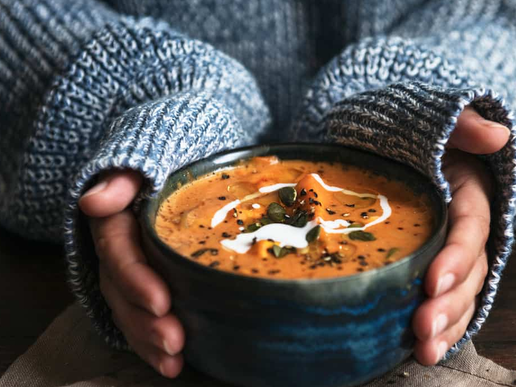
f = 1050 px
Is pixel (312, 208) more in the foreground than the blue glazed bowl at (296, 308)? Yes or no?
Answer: no
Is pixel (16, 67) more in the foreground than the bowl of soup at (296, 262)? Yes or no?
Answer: no
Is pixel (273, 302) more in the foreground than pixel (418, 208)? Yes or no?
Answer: yes
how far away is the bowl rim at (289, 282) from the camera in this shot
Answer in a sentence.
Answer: The camera is separated from the bowl rim at (289, 282) by 45.7 cm.
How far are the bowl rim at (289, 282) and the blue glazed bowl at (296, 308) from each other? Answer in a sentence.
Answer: Taking depth into account, the bowl rim at (289, 282) and the blue glazed bowl at (296, 308) are 1.4 cm apart.
